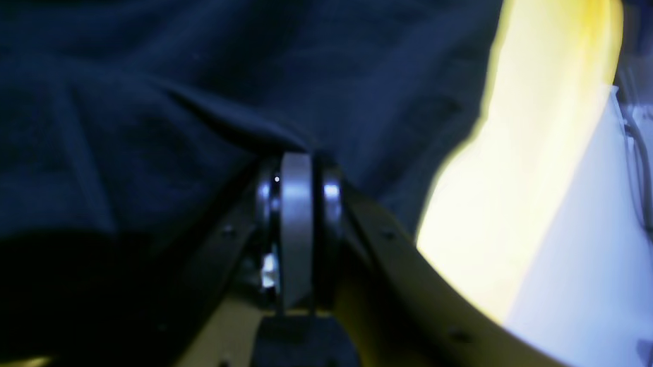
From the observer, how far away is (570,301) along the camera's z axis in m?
0.460

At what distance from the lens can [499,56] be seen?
0.338 m

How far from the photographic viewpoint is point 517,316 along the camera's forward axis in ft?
1.234

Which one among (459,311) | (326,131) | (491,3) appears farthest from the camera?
(491,3)

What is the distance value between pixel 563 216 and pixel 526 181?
0.341 ft

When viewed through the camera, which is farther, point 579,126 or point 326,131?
point 579,126

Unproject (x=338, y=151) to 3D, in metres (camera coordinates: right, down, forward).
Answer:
(0.006, -0.017, 0.202)

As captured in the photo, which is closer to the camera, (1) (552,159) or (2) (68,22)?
(2) (68,22)

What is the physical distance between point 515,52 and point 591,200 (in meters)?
0.252

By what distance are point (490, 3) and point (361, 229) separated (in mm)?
305

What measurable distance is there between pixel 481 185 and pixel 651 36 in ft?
1.233

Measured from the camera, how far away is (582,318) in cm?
48.9

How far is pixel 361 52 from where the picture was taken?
216 millimetres

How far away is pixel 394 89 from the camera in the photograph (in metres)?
0.229

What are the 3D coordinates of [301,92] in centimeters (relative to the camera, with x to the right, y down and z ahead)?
(-1.3, -4.5, 19.1)

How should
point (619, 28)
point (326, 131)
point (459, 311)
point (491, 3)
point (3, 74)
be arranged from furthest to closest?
point (619, 28) > point (491, 3) > point (326, 131) > point (3, 74) > point (459, 311)

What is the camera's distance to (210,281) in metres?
0.068

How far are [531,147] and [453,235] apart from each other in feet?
0.479

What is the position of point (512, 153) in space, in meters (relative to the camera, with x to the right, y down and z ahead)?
(0.166, -0.027, 0.358)

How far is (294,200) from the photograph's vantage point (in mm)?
96

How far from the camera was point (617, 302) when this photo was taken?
58.1 centimetres

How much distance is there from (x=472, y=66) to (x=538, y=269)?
228 millimetres
